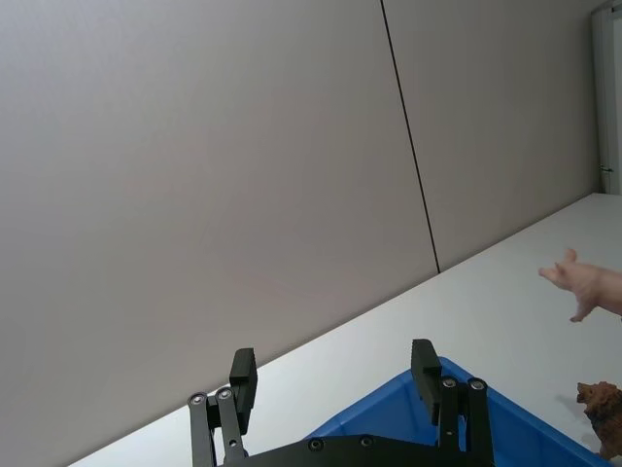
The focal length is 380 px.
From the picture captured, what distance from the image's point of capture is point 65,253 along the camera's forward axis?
45.5 cm

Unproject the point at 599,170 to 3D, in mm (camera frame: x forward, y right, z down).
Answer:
(809, 612, -121)

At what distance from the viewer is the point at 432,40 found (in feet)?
1.98

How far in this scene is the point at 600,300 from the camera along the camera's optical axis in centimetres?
28.0

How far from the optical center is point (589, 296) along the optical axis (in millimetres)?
283

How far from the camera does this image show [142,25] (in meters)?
0.45

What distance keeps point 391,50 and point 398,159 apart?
0.17 m

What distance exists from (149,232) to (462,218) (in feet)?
1.71

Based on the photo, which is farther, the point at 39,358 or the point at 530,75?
the point at 530,75

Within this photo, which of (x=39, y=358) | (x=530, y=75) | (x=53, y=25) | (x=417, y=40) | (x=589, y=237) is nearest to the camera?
(x=53, y=25)

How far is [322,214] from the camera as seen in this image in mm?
581

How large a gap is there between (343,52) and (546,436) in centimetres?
50.5

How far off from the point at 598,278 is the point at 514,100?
0.51 metres

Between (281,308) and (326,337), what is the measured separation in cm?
8.6

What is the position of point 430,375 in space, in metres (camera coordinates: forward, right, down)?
(0.160, 0.049, 0.062)

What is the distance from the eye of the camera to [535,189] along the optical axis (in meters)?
0.75

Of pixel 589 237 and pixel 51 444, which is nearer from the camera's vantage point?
pixel 51 444

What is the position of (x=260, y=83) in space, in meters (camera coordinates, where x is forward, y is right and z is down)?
(0.513, -0.069, -0.194)

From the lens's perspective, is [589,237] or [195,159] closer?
[195,159]

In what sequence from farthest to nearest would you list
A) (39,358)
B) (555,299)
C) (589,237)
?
1. (589,237)
2. (555,299)
3. (39,358)

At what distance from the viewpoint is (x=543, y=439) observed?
282mm

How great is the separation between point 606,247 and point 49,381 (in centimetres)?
82.2

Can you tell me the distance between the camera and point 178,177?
491 millimetres
